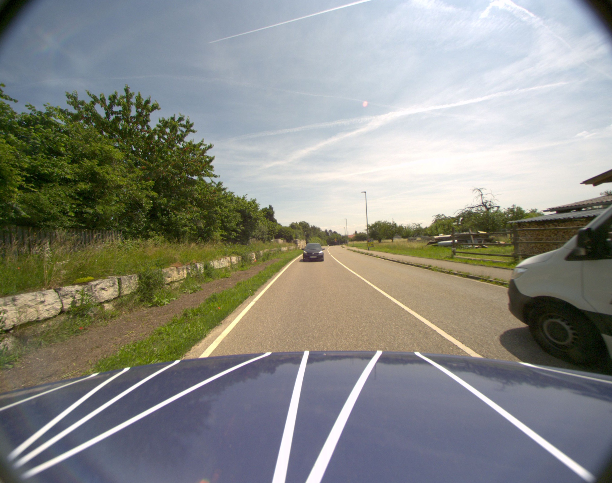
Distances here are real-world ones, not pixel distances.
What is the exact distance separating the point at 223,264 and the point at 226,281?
6.77 ft

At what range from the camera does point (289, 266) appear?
580 inches

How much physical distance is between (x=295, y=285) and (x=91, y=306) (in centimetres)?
562

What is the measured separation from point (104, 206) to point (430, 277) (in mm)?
12468

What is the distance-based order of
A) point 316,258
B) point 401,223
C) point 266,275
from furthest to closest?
point 401,223 > point 316,258 > point 266,275

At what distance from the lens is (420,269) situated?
1129 centimetres

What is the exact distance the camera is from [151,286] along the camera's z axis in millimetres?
6230

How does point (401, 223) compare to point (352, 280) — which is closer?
point (352, 280)

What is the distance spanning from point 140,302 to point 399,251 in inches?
849

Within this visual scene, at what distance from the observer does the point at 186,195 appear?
12.3 meters

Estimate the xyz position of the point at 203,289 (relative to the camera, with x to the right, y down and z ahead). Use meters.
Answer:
(-4.18, 1.82, 8.63)

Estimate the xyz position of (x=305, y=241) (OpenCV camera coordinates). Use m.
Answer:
(-0.43, -0.77, 62.51)

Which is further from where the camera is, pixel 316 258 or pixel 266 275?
pixel 316 258

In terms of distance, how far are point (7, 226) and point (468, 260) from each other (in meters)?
17.3

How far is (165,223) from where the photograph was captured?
9962mm

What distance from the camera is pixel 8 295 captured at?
3.85 meters

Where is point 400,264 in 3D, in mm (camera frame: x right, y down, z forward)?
(6038, 1353, 13940)

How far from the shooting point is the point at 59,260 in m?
4.77

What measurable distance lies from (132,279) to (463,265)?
13416 millimetres

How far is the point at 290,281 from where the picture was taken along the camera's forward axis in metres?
9.30

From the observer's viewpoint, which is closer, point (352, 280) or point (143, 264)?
point (143, 264)

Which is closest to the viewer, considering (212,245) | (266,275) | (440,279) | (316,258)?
(440,279)

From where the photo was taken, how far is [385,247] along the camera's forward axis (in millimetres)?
30134
